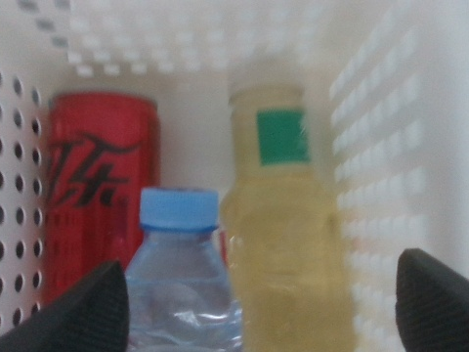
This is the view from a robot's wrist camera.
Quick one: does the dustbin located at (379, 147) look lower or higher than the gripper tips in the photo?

In the photo, the dustbin located at (379, 147) appears higher than the gripper tips.

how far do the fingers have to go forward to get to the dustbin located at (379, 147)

Around 0.099 m forward.

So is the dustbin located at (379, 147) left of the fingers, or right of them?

Confirmed: right.

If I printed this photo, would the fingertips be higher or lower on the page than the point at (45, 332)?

The fingertips are higher in the photo.

